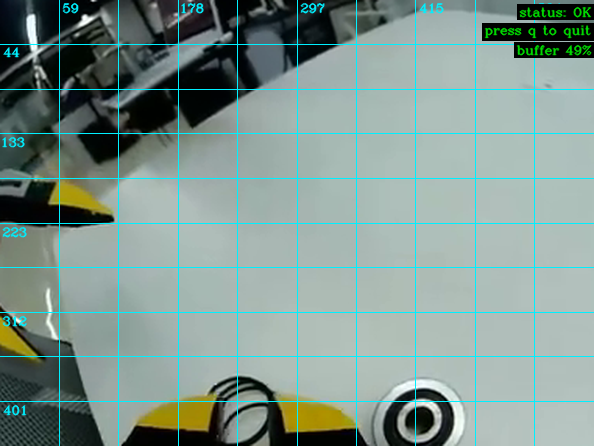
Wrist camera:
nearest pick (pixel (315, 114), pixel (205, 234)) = pixel (205, 234)
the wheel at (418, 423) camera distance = 12 cm
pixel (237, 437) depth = 15 cm
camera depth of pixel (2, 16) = 219 cm
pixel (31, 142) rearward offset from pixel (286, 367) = 353 cm
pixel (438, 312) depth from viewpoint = 17 cm
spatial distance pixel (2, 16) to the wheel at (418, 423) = 491 cm
